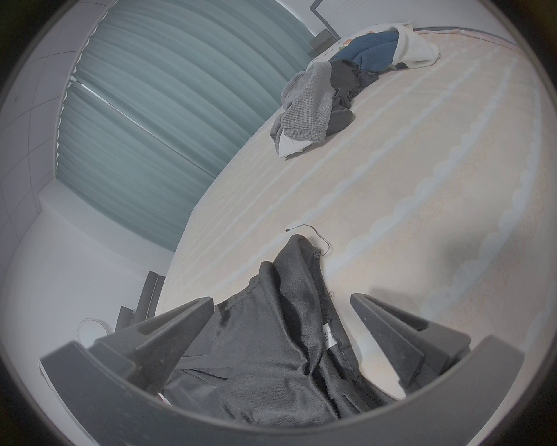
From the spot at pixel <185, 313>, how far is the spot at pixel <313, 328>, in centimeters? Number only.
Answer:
9.6
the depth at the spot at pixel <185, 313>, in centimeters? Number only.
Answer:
6.3
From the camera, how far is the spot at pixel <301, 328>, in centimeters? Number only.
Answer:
11.1
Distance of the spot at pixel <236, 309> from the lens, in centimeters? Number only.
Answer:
18.3
